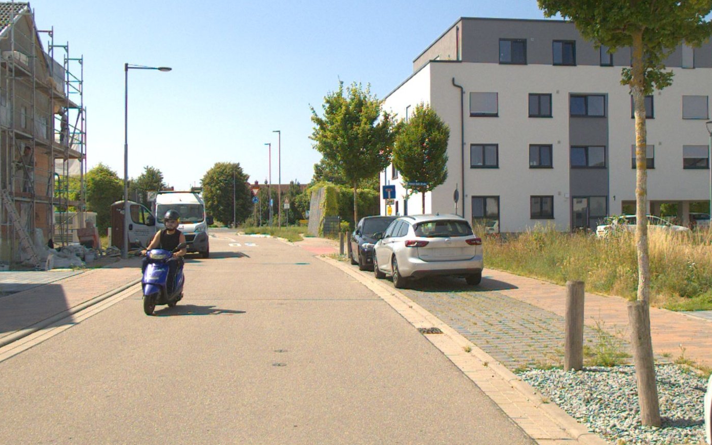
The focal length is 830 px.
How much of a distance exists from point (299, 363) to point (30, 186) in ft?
74.1

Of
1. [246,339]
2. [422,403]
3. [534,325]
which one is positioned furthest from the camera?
[534,325]

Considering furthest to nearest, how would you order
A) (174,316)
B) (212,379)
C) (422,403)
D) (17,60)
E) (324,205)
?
(324,205), (17,60), (174,316), (212,379), (422,403)

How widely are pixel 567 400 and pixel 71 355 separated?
544cm

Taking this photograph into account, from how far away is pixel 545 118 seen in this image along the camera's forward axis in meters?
48.2

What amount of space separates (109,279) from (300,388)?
12918mm

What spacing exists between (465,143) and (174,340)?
3852 centimetres

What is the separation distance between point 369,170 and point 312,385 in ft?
76.1

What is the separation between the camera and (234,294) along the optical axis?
16.3 metres

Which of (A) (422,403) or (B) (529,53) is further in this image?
(B) (529,53)

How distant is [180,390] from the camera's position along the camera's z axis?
24.2ft

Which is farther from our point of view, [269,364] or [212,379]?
[269,364]

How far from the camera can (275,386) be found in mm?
7584

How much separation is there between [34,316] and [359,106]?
1961 cm

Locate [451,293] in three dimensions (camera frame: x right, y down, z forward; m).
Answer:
(1.84, 1.32, 16.03)

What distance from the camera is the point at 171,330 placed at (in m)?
11.1

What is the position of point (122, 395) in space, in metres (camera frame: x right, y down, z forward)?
(-2.03, 1.43, 7.19)

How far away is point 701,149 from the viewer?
4965cm

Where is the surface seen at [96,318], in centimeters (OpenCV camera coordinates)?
(-391, 138, 1246)

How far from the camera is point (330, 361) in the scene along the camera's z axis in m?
9.06

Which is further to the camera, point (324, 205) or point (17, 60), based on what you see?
point (324, 205)

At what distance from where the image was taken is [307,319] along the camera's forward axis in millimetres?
12599

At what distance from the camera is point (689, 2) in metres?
6.72
